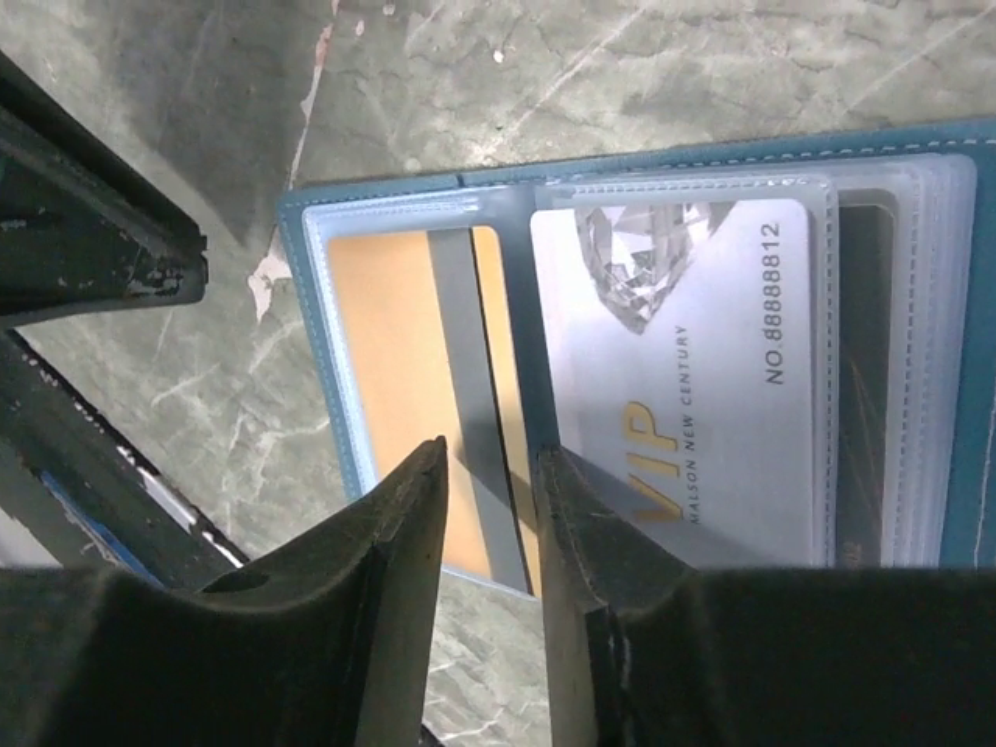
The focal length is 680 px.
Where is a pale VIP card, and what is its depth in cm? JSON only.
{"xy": [674, 280], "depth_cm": 11.5}
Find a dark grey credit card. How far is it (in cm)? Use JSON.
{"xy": [867, 210], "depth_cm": 10.0}
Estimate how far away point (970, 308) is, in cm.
10.4
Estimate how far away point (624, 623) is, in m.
0.04
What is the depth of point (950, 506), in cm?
11.4
